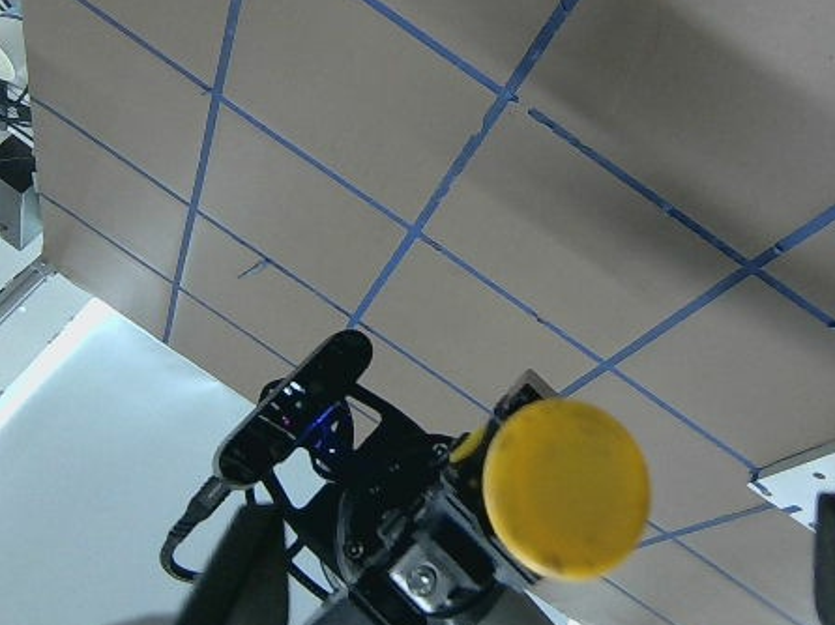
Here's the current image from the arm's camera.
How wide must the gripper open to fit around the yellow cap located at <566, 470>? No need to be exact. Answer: 45 mm
